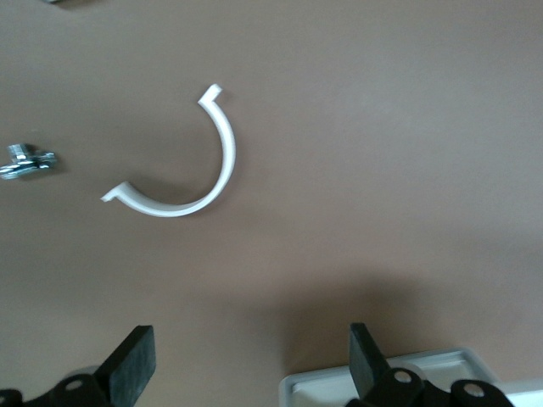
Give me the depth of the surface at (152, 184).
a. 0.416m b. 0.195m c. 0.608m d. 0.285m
a
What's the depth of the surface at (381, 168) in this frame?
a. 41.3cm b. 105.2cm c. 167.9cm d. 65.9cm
a
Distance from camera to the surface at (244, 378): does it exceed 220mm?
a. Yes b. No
a
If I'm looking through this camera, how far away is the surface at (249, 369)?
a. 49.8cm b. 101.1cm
a
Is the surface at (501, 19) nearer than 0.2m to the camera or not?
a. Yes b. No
b
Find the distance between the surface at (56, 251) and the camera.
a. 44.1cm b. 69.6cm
a
